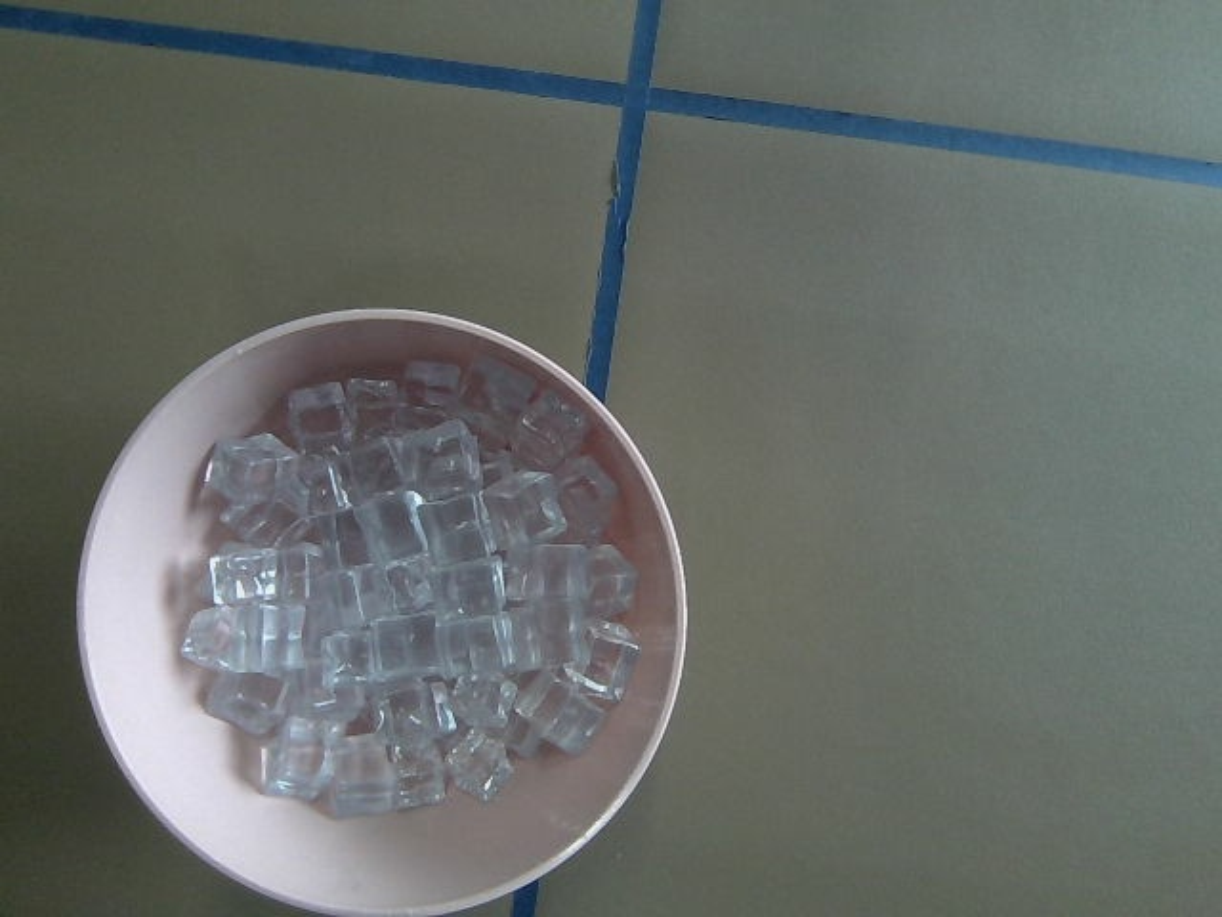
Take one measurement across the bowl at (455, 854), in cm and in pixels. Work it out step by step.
True span ≈ 20.3 cm
Edges: (79, 612), (684, 612)
Span in the image = 684 - 79 = 605 px
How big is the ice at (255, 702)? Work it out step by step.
True span ≈ 2.9 cm
Edges: (211, 688), (284, 712)
Span in the image = sqrt((284 - 211)^2 + (712 - 688)^2) = 77 px
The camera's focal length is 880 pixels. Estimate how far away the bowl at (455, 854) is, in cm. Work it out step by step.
Depth = focal length * true span / span in the image = 880 * 20.3 / 605 = 29.5 cm
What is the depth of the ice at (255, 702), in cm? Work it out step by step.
Depth = focal length * true span / span in the image = 880 * 2.9 / 77 = 33.1 cm
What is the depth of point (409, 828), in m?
0.342
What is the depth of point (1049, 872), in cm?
38.9
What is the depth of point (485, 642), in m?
0.332
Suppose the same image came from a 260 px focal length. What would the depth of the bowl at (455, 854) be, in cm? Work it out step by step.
Depth = focal length * true span / span in the image = 260 * 20.3 / 605 = 8.7 cm
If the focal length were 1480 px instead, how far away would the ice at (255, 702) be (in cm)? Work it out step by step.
Depth = focal length * true span / span in the image = 1480 * 2.9 / 77 = 55.7 cm
